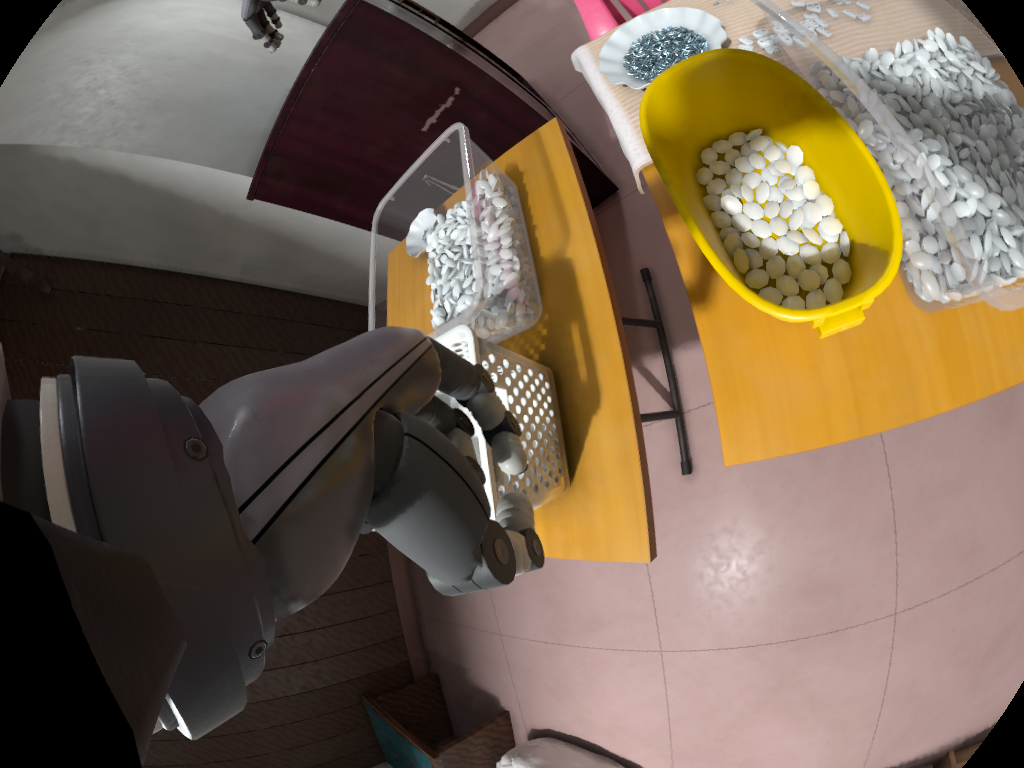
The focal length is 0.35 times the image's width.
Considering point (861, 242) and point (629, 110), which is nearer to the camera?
point (861, 242)

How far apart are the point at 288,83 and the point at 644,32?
4.371 ft

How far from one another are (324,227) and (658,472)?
114.0 cm

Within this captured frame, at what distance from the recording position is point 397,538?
0.08 meters

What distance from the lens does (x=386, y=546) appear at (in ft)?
4.67

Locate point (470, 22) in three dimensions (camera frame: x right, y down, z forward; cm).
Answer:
(-27.5, -239.4, 148.0)

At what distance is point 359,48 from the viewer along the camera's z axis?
0.38 m

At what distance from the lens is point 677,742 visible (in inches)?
22.52

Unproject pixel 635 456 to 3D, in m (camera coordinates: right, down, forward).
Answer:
(0.110, 0.065, 0.302)

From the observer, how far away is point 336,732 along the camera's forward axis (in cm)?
89.4

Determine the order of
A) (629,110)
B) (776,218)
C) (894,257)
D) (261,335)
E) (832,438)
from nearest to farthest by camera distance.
1. (894,257)
2. (832,438)
3. (776,218)
4. (629,110)
5. (261,335)

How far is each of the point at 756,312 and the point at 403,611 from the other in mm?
1743

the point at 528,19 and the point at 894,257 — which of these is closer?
the point at 894,257

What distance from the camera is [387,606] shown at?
4.353 ft

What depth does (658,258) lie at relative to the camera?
81.1 centimetres

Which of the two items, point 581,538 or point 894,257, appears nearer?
point 894,257

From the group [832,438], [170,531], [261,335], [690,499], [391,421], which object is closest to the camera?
[170,531]

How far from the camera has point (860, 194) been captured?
5.03 inches

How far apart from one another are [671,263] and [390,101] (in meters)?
0.73

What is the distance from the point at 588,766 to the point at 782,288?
1369mm

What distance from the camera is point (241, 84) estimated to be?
25.21 inches

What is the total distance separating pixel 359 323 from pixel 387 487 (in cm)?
170.7

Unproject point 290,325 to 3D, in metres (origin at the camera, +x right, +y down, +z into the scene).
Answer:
(-0.959, -0.253, 1.327)
